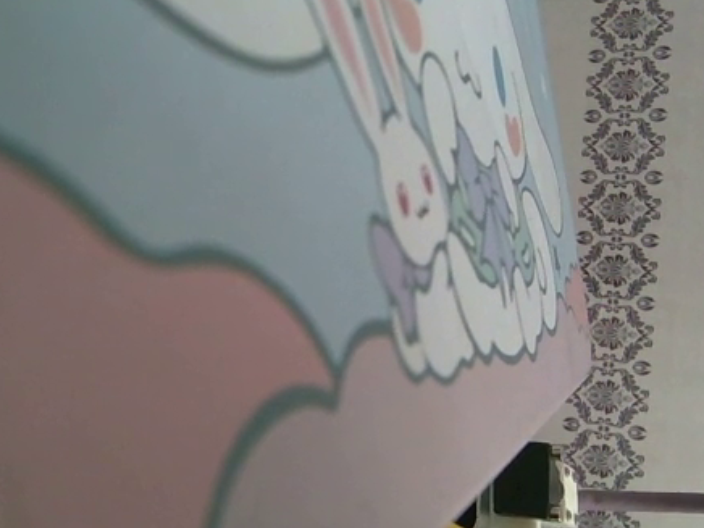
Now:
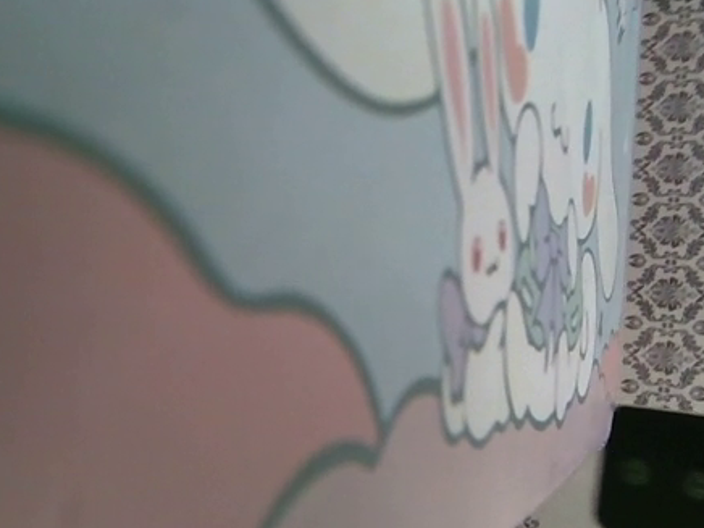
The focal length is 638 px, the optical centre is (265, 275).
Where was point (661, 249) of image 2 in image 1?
[607, 226]
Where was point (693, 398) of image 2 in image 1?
[636, 372]
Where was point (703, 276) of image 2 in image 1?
[647, 253]
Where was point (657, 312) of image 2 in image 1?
[603, 288]
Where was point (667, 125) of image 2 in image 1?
[615, 102]
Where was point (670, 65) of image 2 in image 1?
[619, 43]
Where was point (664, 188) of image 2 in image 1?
[611, 165]
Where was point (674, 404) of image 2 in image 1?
[617, 378]
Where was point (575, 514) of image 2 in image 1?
hidden
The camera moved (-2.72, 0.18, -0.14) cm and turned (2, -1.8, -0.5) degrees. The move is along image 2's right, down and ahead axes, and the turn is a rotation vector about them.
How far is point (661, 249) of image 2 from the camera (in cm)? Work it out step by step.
In image 1: (607, 226)
Lens distortion: small
Without the rotation = (607, 226) rotated by (-2, 1.8, 0.5) degrees = (633, 251)
Disparity in x = 633 - 661 = -28 px
Pixels from centre = 633 - 265 = 368 px
Depth = (focal length × move right - pixels from centre × move ahead) / disparity = (638 × (-2.72) - 368 × (-0.14)) / (-28) = (-1735.36 - (-51.52)) / (-28) = -1683.84 / (-28) = 60.1 cm
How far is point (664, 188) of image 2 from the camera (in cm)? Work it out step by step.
In image 1: (611, 165)
Lens distortion: small
Without the rotation = (611, 165) rotated by (-2, 1.8, 0.5) degrees = (636, 189)
Disparity in x = 636 - 664 = -28 px
Pixels from centre = 636 - 265 = 371 px
Depth = (focal length × move right - pixels from centre × move ahead) / disparity = (638 × (-2.72) - 371 × (-0.14)) / (-28) = (-1735.36 - (-51.94)) / (-28) = -1683.42 / (-28) = 60.1 cm
